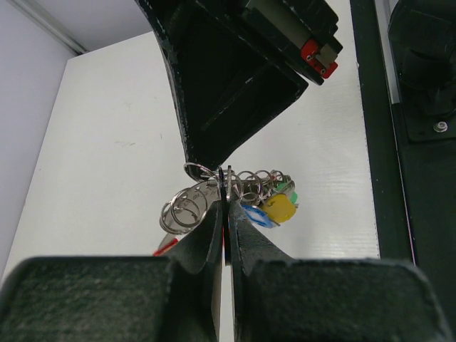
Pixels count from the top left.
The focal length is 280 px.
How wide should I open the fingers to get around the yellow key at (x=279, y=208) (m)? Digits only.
0.020
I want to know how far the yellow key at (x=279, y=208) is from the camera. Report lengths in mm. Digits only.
214
